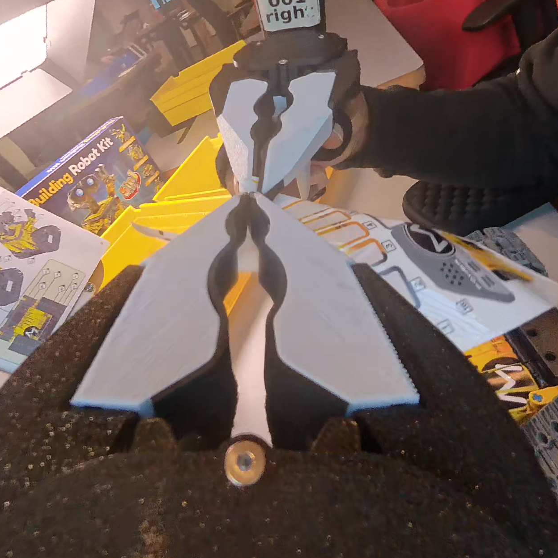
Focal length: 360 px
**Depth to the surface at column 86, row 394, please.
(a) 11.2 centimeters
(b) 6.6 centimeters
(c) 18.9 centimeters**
(b)

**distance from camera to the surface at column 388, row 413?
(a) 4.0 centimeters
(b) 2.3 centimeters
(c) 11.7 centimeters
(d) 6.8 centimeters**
(d)

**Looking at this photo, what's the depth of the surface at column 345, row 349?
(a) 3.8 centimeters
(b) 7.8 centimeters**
(b)

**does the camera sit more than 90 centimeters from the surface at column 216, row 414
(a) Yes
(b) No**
(b)

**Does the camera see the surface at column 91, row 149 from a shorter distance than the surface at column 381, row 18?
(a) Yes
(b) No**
(a)

